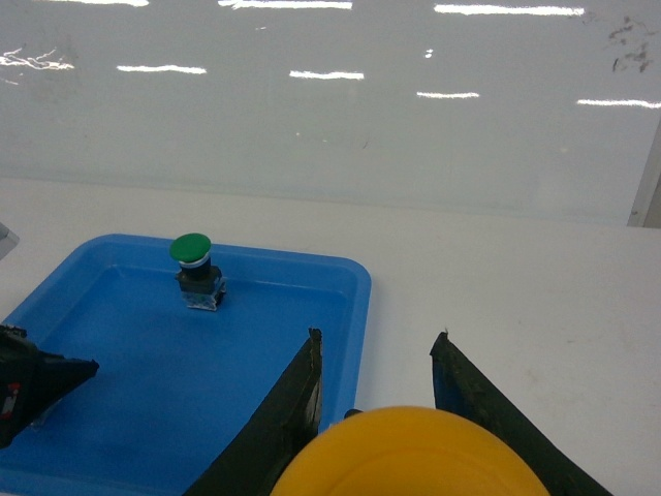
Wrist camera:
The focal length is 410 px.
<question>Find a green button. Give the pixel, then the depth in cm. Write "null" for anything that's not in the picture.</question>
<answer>(193, 271), 38.3cm</answer>
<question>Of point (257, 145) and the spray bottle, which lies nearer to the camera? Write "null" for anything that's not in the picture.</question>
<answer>null</answer>
